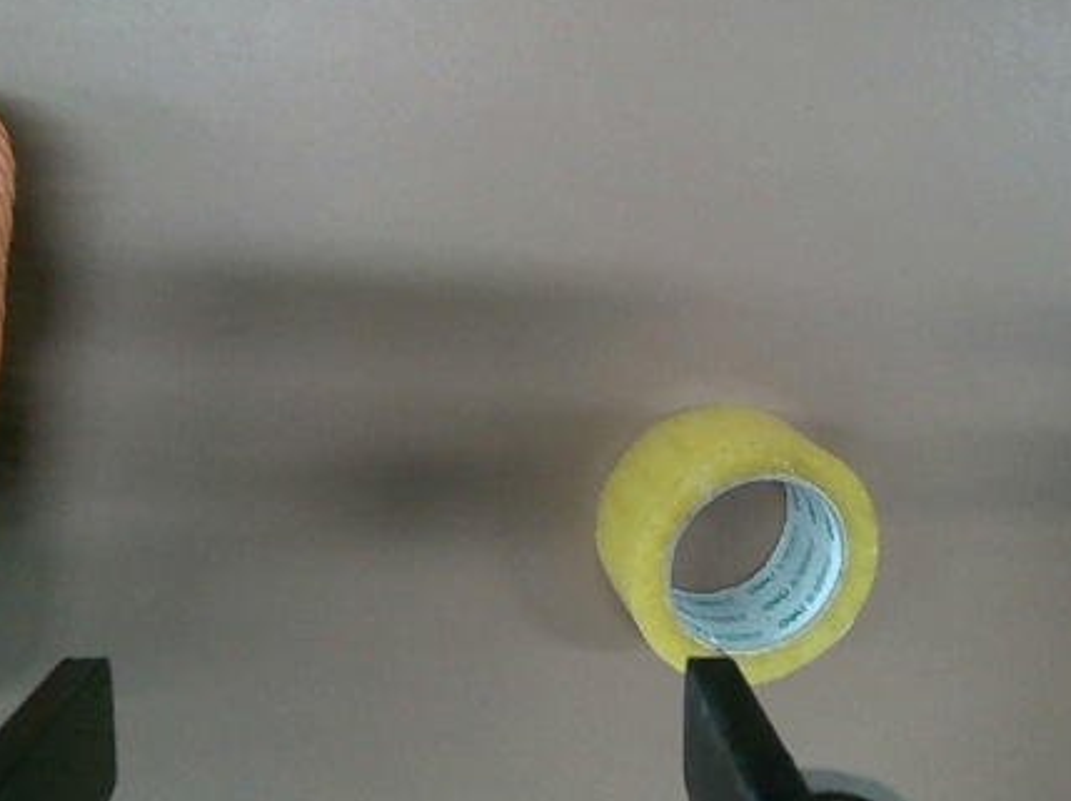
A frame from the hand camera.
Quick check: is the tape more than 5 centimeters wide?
yep

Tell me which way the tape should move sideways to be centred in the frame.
left

